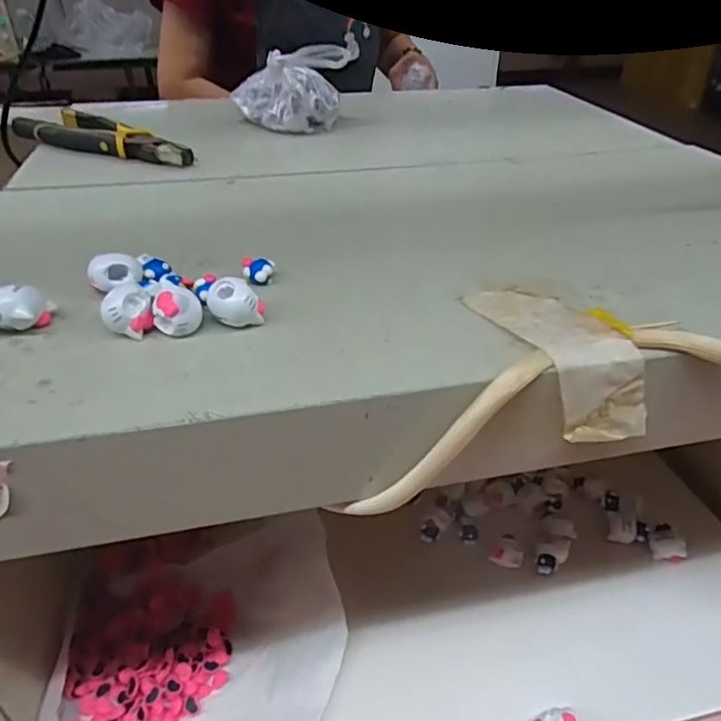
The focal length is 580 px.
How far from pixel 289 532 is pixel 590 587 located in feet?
0.77

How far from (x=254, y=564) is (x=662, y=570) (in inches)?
12.67

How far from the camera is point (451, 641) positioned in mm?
425

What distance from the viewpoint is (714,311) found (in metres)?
0.29

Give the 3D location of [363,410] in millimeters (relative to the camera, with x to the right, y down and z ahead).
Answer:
(1, 20, 238)

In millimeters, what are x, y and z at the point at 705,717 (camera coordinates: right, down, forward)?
(227, 236, 385)

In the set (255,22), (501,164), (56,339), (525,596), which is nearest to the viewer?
(56,339)

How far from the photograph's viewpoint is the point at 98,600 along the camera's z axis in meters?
0.44

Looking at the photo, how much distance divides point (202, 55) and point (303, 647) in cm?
97.0

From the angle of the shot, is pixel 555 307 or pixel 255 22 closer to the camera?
pixel 555 307

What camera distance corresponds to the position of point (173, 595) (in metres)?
0.44

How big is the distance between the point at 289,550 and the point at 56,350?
258 millimetres

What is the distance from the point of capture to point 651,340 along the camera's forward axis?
0.847 feet

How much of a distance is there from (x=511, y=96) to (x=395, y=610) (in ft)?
2.02

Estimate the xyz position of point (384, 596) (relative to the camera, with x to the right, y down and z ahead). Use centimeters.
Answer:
(1.8, 18.2, 45.0)

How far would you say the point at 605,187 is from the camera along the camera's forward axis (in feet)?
1.55

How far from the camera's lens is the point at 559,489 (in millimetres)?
518

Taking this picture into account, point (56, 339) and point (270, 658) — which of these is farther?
point (270, 658)

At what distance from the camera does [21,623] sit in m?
0.40

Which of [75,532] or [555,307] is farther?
[555,307]

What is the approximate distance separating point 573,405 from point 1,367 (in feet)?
0.81

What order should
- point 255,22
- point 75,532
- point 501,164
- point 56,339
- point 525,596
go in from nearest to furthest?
1. point 75,532
2. point 56,339
3. point 525,596
4. point 501,164
5. point 255,22

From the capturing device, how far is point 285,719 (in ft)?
1.21
